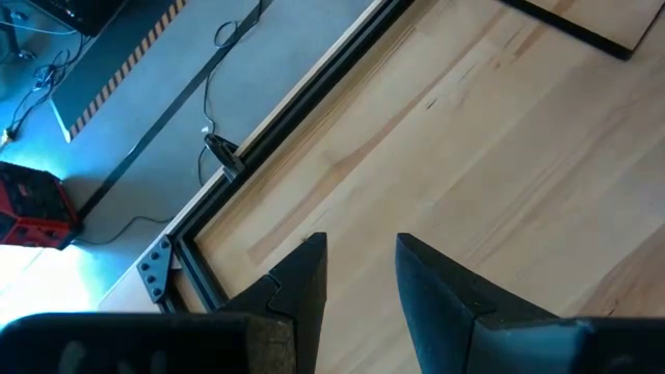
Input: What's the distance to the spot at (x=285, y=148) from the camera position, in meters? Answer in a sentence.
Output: The camera is separated from the spot at (x=285, y=148) by 0.4 m.
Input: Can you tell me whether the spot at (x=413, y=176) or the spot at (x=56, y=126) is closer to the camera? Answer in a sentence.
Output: Between the spot at (x=56, y=126) and the spot at (x=413, y=176), the nearer to the camera turns out to be the spot at (x=413, y=176).
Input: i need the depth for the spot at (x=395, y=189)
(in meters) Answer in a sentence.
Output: The distance between the lens and the spot at (x=395, y=189) is 0.3 m.
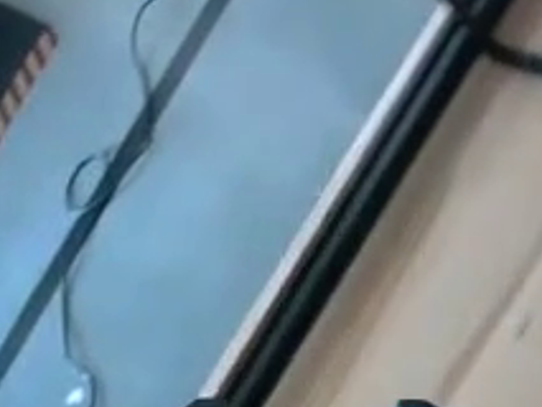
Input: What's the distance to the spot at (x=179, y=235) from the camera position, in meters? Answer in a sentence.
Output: The camera is separated from the spot at (x=179, y=235) by 1.8 m.
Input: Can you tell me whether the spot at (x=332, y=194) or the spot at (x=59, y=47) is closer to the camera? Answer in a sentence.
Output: Between the spot at (x=59, y=47) and the spot at (x=332, y=194), the nearer to the camera turns out to be the spot at (x=332, y=194).
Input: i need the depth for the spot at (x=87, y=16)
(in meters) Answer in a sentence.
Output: The distance between the lens and the spot at (x=87, y=16) is 2.4 m.
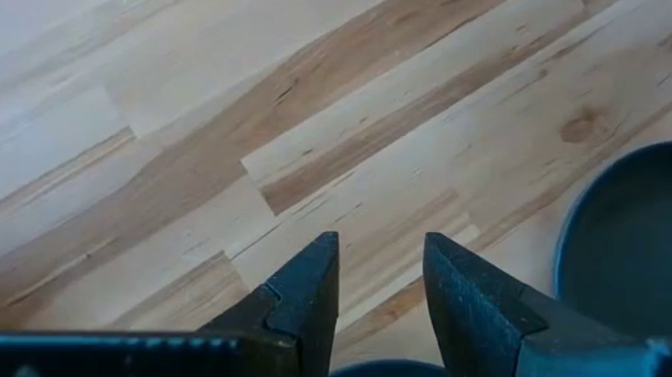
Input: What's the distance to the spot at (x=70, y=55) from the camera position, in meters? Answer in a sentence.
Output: The camera is separated from the spot at (x=70, y=55) by 0.3 m.
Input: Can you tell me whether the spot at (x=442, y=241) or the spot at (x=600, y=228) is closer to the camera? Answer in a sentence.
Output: Between the spot at (x=600, y=228) and the spot at (x=442, y=241), the nearer to the camera turns out to be the spot at (x=442, y=241).
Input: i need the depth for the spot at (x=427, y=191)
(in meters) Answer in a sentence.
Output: The distance between the lens and the spot at (x=427, y=191) is 0.3 m.
